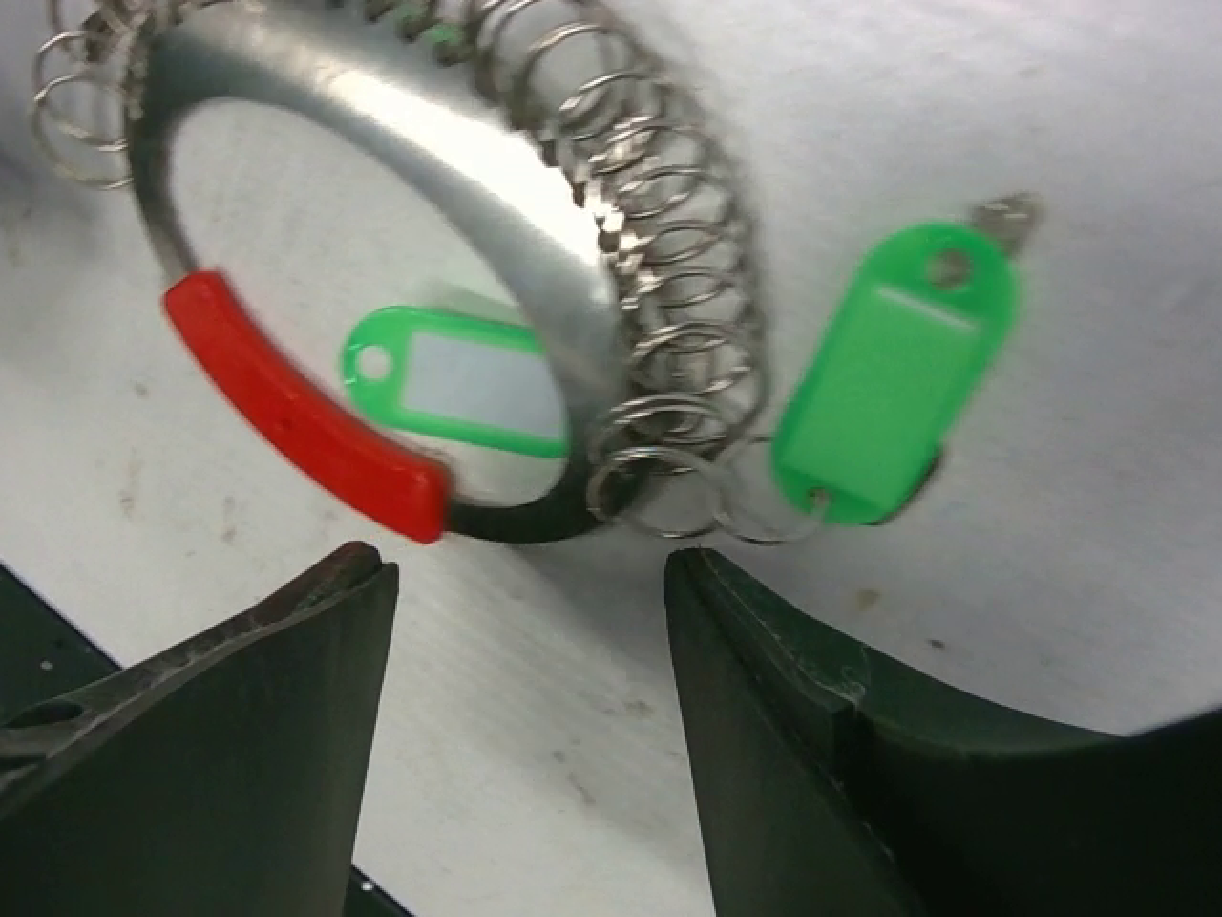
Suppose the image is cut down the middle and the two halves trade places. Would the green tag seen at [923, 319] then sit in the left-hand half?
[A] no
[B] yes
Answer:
[B] yes
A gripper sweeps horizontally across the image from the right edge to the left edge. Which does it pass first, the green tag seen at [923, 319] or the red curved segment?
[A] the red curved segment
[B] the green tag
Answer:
[B] the green tag
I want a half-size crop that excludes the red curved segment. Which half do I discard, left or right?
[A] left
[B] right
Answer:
[A] left
